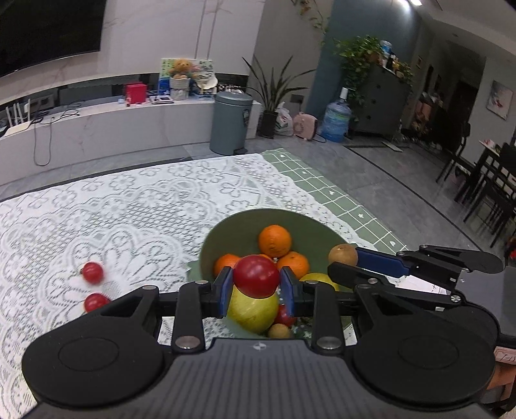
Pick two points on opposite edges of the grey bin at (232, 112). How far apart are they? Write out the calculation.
Real span ≈ 23.2 cm
Edges: (212, 121), (247, 126)
Span in the image = √((247 - 212)² + (126 - 121)²) = 35 px
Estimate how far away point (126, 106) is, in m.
1.246
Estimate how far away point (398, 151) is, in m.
2.812
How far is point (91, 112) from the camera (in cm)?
111.4
